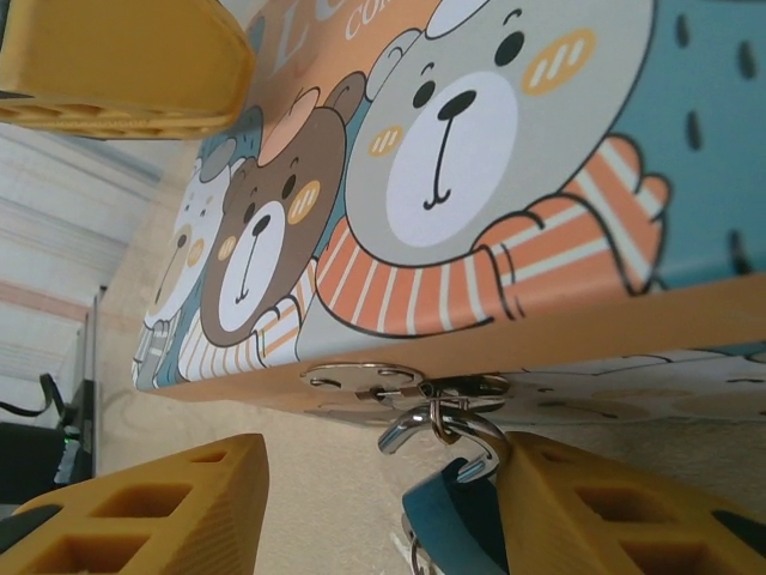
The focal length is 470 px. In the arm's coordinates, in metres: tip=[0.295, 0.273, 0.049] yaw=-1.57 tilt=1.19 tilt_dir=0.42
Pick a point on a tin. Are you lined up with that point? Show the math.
Tin: at (503, 180)
Where the gripper would land if lowered straight down: (447, 468)
Offset right in the image ≈ 0.053 m
Offset up in the image ≈ 0.014 m
Image right, in the arm's axes = (cos(yaw), sin(yaw)) = (cos(-1.57), sin(-1.57)) = (0.001, -1.000)
Image up, in the arm's axes = (-sin(yaw), cos(yaw)) = (1.000, 0.001)
Move = offset right × image right + offset up × image up = 0.053 × (0.001, -1.000) + 0.014 × (1.000, 0.001) = (0.014, -0.053) m
Goal = tip + move = (0.295, 0.273) + (0.014, -0.053) = (0.309, 0.220) m
Distance to move = √(0.014² + (-0.053)²) = 0.055 m
Lined up (within 0.02 m)? 0.055 ≥ 0.02, so no
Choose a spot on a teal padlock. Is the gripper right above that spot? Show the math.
Teal padlock: at (453, 530)
Where the gripper would land if lowered straight down: (447, 468)
Offset right in the image ≈ 0.000 m
Offset up in the image ≈ -0.012 m
Image right, in the arm's axes = (cos(yaw), sin(yaw)) = (cos(-1.57), sin(-1.57)) = (0.001, -1.000)
Image up, in the arm's axes = (-sin(yaw), cos(yaw)) = (1.000, 0.001)
Move = offset right × image right + offset up × image up = 0.000 × (0.001, -1.000) + (-0.012) × (1.000, 0.001) = (-0.012, 0.000) m
Goal = tip + move = (0.295, 0.273) + (-0.012, 0.000) = (0.283, 0.273) m
Distance to move = √((-0.012)² + 0.000²) = 0.012 m
Lined up (within 0.02 m)? 0.012 < 0.02, so yes
